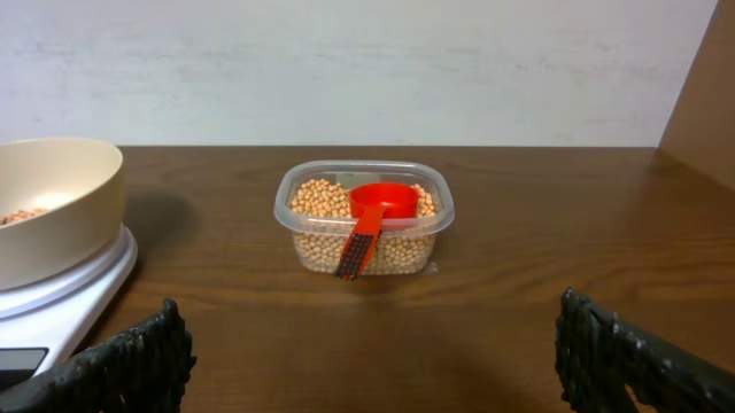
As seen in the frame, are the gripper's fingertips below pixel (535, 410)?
no
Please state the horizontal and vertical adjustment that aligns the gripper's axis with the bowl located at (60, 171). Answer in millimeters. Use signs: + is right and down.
(-295, 48)
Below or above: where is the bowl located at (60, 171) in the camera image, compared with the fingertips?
above
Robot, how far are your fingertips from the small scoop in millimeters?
274
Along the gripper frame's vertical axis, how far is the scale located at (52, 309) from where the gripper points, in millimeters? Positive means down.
114
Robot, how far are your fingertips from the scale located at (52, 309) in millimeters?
297
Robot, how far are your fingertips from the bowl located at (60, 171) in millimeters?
399
